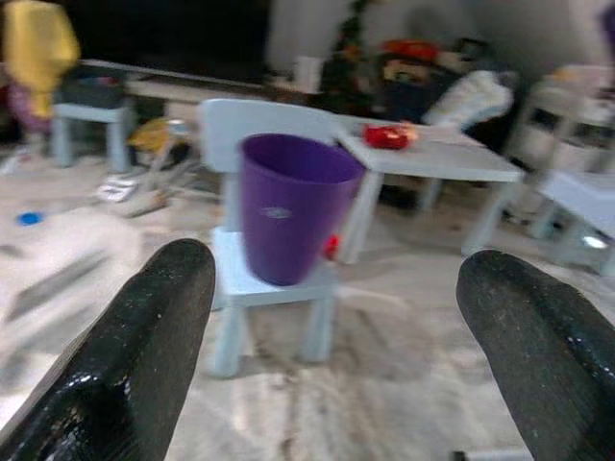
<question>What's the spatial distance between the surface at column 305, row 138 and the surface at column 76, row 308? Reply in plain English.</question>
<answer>approx 83.0 centimetres</answer>
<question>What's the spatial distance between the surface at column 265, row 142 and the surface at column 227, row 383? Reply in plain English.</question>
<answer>approx 63.3 centimetres</answer>
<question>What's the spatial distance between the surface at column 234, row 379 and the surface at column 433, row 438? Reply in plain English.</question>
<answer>approx 54.0 centimetres</answer>
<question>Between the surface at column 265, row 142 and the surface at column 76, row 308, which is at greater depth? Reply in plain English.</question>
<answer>The surface at column 76, row 308 is further away.</answer>
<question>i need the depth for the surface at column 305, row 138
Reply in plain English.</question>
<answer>Looks like 98.8 centimetres.</answer>
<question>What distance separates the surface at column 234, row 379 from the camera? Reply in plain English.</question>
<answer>About 103.6 centimetres from the camera.</answer>
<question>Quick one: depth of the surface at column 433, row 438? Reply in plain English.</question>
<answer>100.3 centimetres, roughly.</answer>
